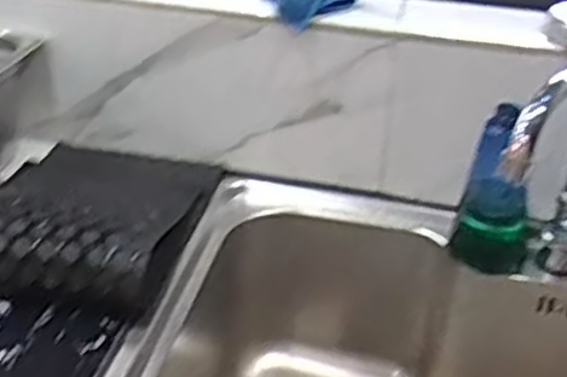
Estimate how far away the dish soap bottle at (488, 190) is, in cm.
83.9
